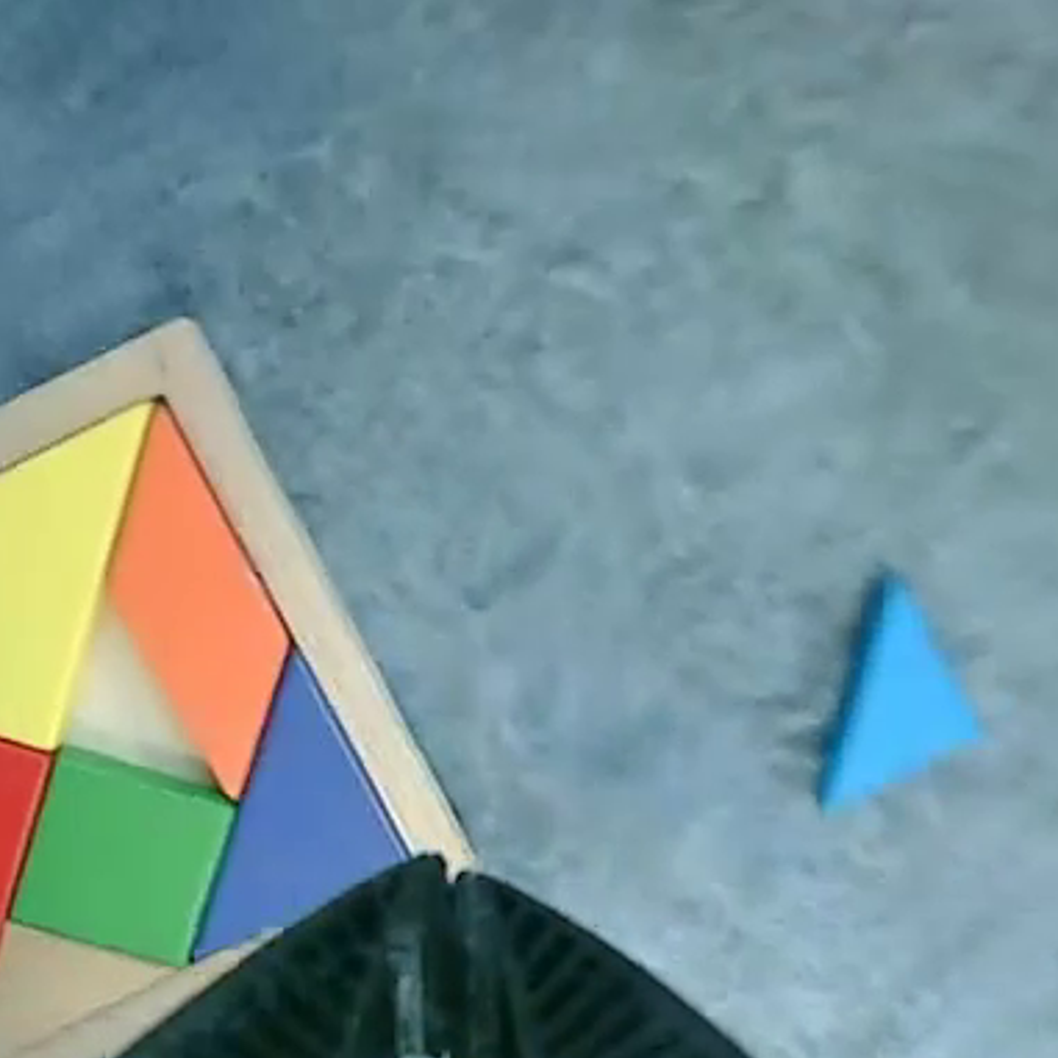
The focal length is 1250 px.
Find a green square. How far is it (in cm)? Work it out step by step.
Pixel: (120, 856)
Edge pixels: (36, 833), (210, 882)
Size in the image = sqrt((210 - 36)^2 + (882 - 833)^2) = 181 px
Real size ≈ 3.4 cm
Distance from the camera = focal length * real size / size in the image = 1250 * 3.4 / 181 = 23.5 cm
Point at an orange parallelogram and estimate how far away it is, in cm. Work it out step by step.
Pixel: (195, 606)
Edge pixels: (132, 634), (255, 569)
Size in the image = sqrt((255 - 132)^2 + (634 - 569)^2) = 139 px
Real size ≈ 2.6 cm
Distance from the camera = focal length * real size / size in the image = 1250 * 2.6 / 139 = 23.4 cm
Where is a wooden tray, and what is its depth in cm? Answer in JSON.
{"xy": [317, 617], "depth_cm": 23.6}
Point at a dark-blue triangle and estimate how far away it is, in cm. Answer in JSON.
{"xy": [295, 815], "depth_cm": 24.3}
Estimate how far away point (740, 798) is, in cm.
25.5
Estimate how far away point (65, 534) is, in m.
0.230
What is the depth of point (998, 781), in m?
0.258
